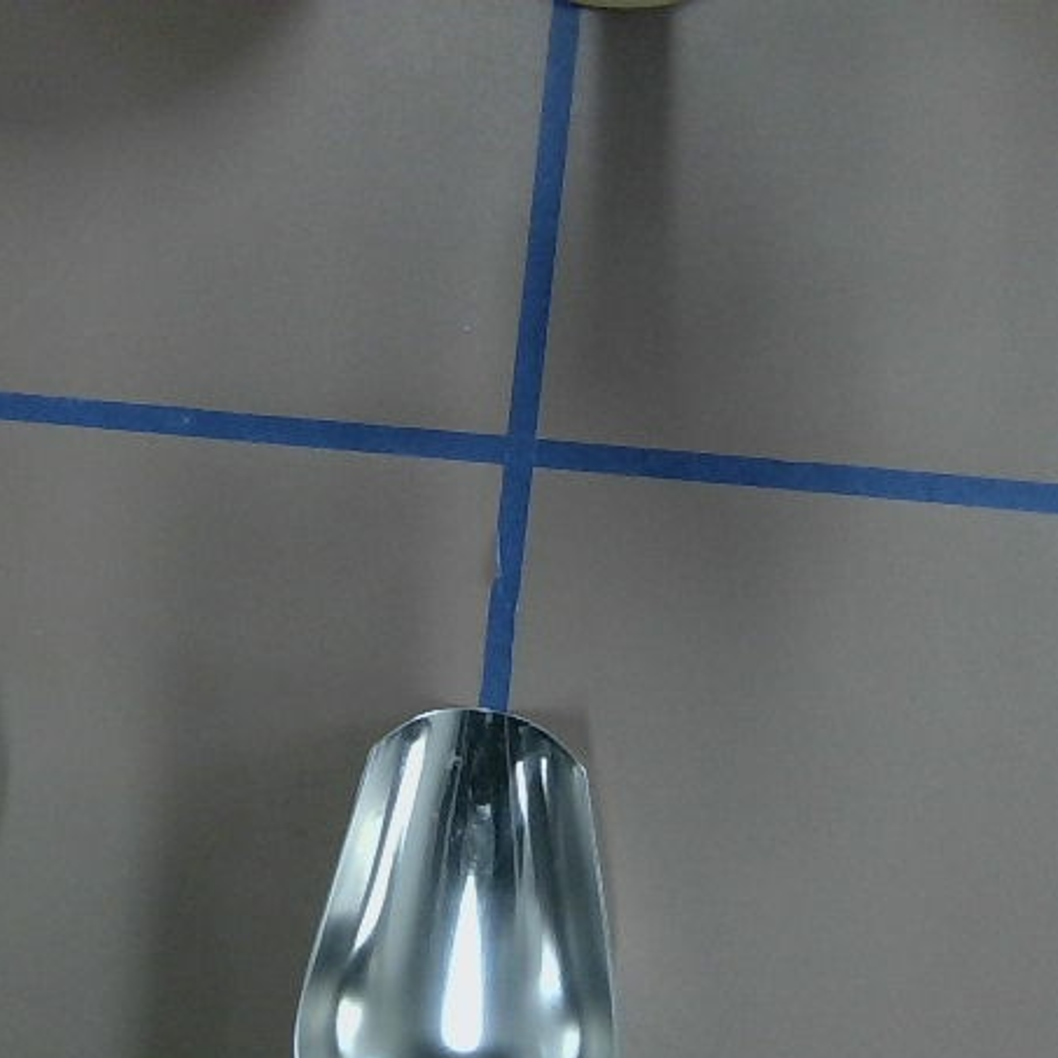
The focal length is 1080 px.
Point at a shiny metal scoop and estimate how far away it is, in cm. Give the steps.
Position in the image: (456, 986)
Edges: (325, 915), (603, 915)
Apparent span = 603 - 325 = 278 px
True span ≈ 9.1 cm
Distance = focal length * true span / apparent span = 1080 * 9.1 / 278 = 35.4 cm
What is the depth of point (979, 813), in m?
0.357
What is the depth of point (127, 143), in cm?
39.0
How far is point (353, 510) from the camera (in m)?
0.378
